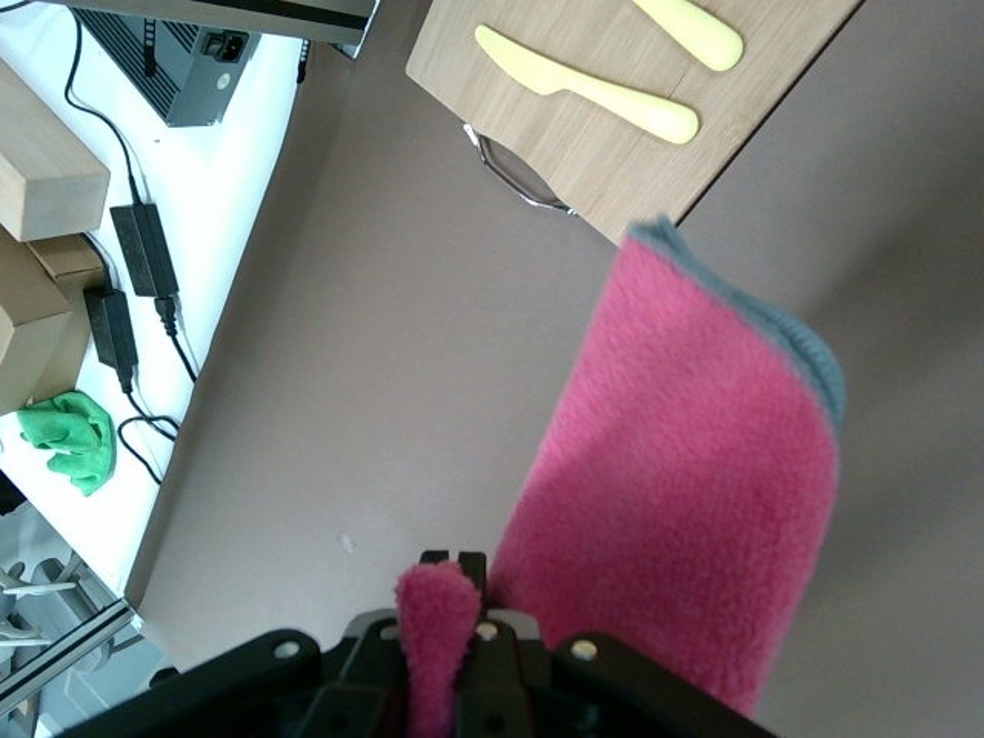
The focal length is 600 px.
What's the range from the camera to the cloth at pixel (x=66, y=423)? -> Approximately 35.7 in.
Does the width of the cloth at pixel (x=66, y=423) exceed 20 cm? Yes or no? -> No
